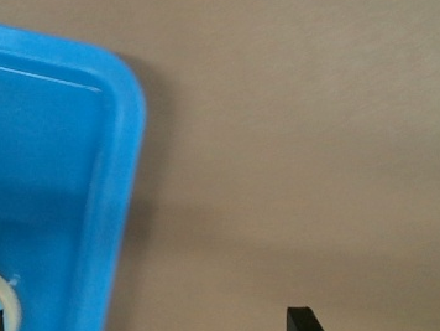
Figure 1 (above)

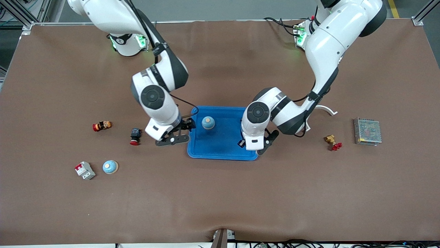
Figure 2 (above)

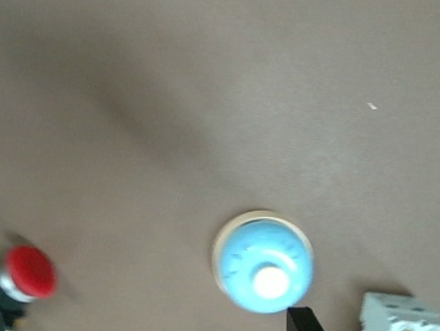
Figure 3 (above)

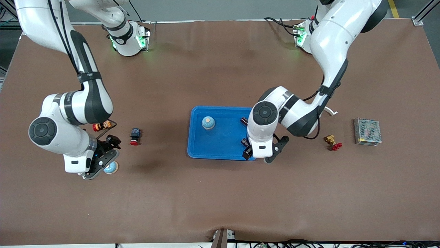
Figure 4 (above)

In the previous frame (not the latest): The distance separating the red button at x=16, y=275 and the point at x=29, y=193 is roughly 54 mm.
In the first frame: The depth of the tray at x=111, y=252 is 265 mm.
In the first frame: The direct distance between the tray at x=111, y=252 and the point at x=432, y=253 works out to 196 mm.
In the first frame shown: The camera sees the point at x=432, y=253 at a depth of 311 mm.
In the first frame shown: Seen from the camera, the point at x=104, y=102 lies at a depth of 275 mm.
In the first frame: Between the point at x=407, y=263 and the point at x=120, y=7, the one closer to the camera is the point at x=120, y=7.
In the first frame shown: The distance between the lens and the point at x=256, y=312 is 313 mm.
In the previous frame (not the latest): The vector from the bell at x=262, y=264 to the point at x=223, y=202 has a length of 51 mm.
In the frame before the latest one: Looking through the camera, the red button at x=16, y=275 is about 289 mm away.
